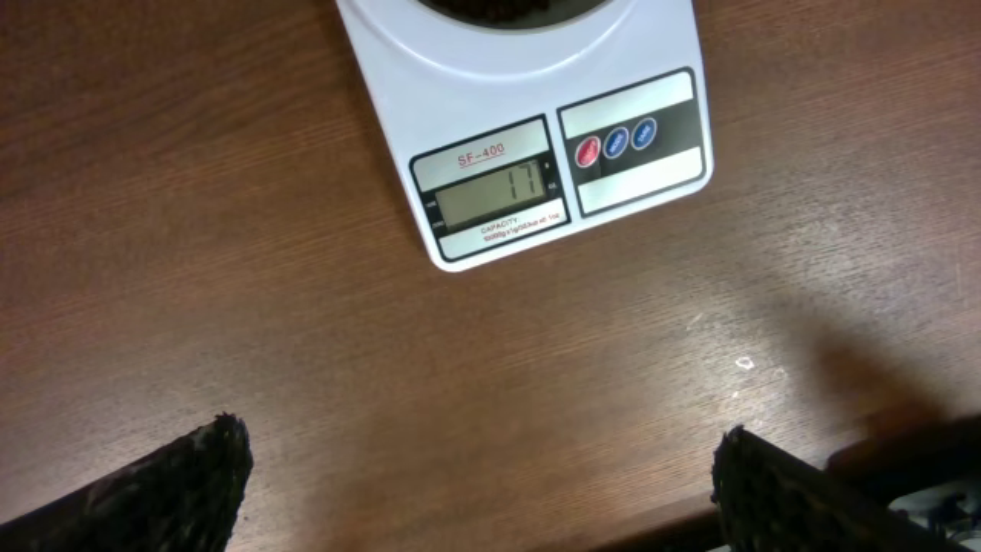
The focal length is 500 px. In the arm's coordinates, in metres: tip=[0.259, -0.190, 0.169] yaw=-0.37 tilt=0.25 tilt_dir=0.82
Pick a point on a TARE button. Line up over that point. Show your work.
TARE button: pixel (615, 146)
Where the gripper would land: (457, 271)
Error right in the picture ≈ 0.077 m
Error up in the picture ≈ 0.064 m
Picture right, in the arm's axes = (cos(yaw), sin(yaw)) = (cos(-0.37), sin(-0.37)) = (0.932, -0.362)
Picture up, in the arm's axes = (-sin(yaw), cos(yaw)) = (0.362, 0.932)
Move = error right × picture right + error up × picture up = 0.077 × (0.932, -0.362) + 0.064 × (0.362, 0.932) = (0.095, 0.032) m
Goal = tip + move = (0.259, -0.190) + (0.095, 0.032) = (0.354, -0.158) m
Distance to move = √(0.095² + 0.032²) = 0.100 m
Lined up before the move (within 0.02 m)? 0.100 ≥ 0.02, so no
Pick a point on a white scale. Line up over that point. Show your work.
White scale: pixel (543, 120)
Where the gripper would land: (457, 271)
Error right in the picture ≈ 0.041 m
Error up in the picture ≈ 0.075 m
Picture right, in the arm's axes = (cos(yaw), sin(yaw)) = (cos(-0.37), sin(-0.37)) = (0.932, -0.362)
Picture up, in the arm's axes = (-sin(yaw), cos(yaw)) = (0.362, 0.932)
Move = error right × picture right + error up × picture up = 0.041 × (0.932, -0.362) + 0.075 × (0.362, 0.932) = (0.065, 0.055) m
Goal = tip + move = (0.259, -0.190) + (0.065, 0.055) = (0.324, -0.135) m
Distance to move = √(0.065² + 0.055²) = 0.085 m
Lined up before the move (within 0.02 m)? 0.085 ≥ 0.02, so no
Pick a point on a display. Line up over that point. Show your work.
Display: pixel (506, 189)
Where the gripper would land: (457, 271)
Error right in the picture ≈ 0.024 m
Error up in the picture ≈ 0.043 m
Picture right, in the arm's axes = (cos(yaw), sin(yaw)) = (cos(-0.37), sin(-0.37)) = (0.932, -0.362)
Picture up, in the arm's axes = (-sin(yaw), cos(yaw)) = (0.362, 0.932)
Move = error right × picture right + error up × picture up = 0.024 × (0.932, -0.362) + 0.043 × (0.362, 0.932) = (0.038, 0.031) m
Goal = tip + move = (0.259, -0.190) + (0.038, 0.031) = (0.297, -0.159) m
Distance to move = √(0.038² + 0.031²) = 0.049 m
Lined up before the move (within 0.02 m)? 0.049 ≥ 0.02, so no
